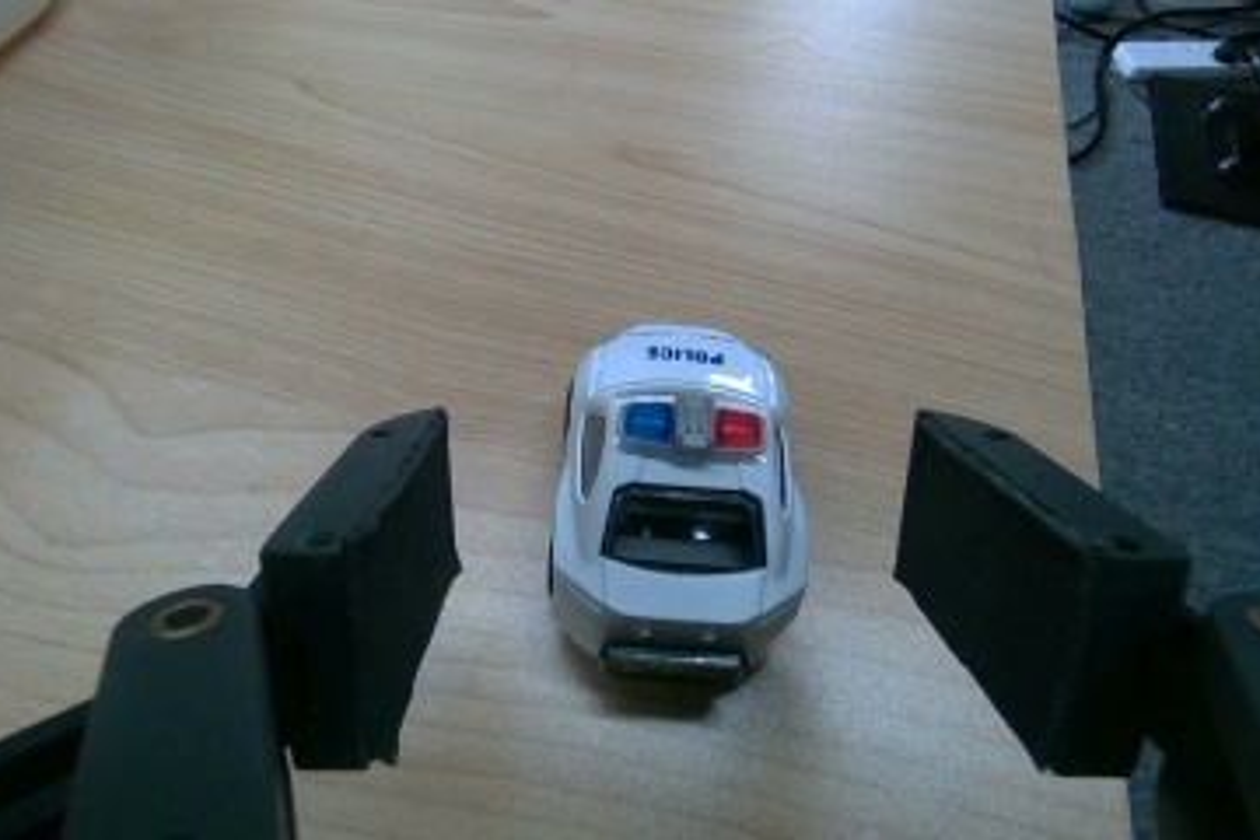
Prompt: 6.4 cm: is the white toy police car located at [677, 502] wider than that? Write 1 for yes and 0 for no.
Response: 0

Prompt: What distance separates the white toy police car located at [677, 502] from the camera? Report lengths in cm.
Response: 11.3

